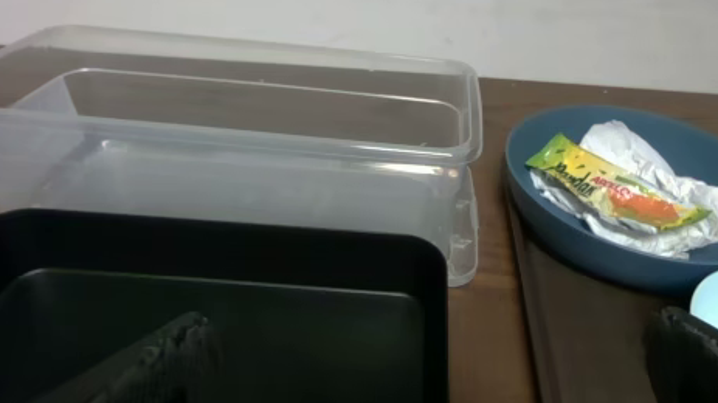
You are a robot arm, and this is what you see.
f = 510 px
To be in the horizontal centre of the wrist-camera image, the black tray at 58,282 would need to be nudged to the right.
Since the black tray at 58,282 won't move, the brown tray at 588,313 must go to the left in the image to meet it.
